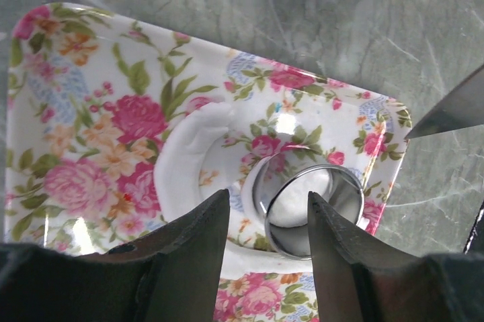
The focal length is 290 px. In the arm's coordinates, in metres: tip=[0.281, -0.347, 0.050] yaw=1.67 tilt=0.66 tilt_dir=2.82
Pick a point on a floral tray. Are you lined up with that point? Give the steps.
Floral tray: at (111, 76)
Spot straight below the gripper: (257, 180)
Gap right in the picture ≈ -0.072 m
Gap up in the picture ≈ 0.058 m
Picture right, in the arm's axes = (cos(yaw), sin(yaw)) = (cos(1.67), sin(1.67)) = (-0.099, 0.995)
Picture up, in the arm's axes = (-sin(yaw), cos(yaw)) = (-0.995, -0.099)
Move = gap right × picture right + gap up × picture up = -0.072 × (-0.099, 0.995) + 0.058 × (-0.995, -0.099) = (-0.051, -0.077) m
Goal = tip + move = (0.281, -0.347) + (-0.051, -0.077) = (0.230, -0.424) m
Distance to move = √((-0.051)² + (-0.077)²) = 0.092 m
Lined up (within 0.02 m)? 0.092 ≥ 0.02, so no
